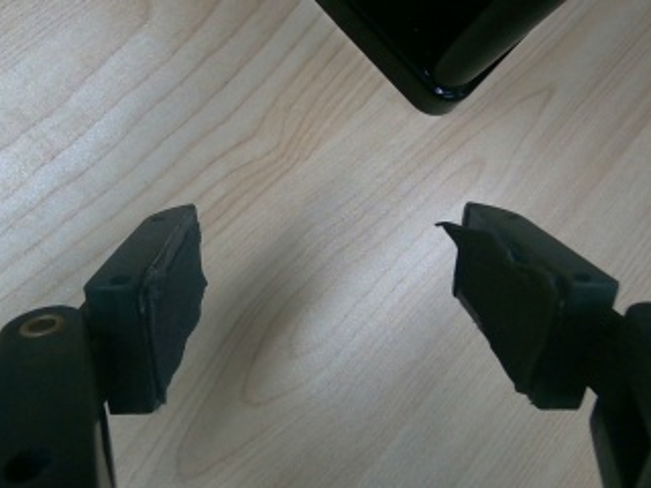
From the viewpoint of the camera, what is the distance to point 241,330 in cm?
14.6

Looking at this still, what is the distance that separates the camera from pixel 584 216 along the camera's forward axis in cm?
18.7

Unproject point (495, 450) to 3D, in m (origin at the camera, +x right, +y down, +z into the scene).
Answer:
(0.062, 0.076, 0.165)

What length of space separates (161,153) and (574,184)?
0.16 m

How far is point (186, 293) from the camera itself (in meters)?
0.09

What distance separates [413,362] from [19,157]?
14.9 centimetres

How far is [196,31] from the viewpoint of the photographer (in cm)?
15.3

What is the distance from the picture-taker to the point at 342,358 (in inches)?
6.05

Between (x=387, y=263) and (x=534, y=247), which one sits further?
(x=387, y=263)

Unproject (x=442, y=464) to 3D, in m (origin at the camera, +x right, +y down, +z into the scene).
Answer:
(0.041, 0.078, 0.159)

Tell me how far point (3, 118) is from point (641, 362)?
17.1 centimetres

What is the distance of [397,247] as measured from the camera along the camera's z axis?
6.45 inches

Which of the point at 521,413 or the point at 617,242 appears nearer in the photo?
the point at 521,413

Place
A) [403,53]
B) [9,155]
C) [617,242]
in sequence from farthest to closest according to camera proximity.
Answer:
[617,242]
[403,53]
[9,155]

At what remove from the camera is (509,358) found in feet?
0.28

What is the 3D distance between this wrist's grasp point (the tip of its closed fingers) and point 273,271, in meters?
0.05

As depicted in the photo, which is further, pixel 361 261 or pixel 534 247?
pixel 361 261

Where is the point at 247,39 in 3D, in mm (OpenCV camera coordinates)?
(-28, -74, 158)

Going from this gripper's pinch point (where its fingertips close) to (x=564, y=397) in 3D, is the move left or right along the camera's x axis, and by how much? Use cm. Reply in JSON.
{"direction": "right", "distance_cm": 4.3}

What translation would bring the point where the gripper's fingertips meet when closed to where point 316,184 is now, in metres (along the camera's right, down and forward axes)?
(-0.002, -0.017, 0.050)

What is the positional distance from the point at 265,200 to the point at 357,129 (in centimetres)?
4.4

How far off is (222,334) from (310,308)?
31 mm

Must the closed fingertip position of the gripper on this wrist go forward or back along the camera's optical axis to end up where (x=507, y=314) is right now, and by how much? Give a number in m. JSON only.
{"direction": "back", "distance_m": 0.024}

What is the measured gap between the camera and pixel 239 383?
144 millimetres

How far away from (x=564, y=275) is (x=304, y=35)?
13.2 centimetres

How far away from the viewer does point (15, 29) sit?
0.450 feet

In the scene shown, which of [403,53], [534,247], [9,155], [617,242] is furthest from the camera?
[617,242]
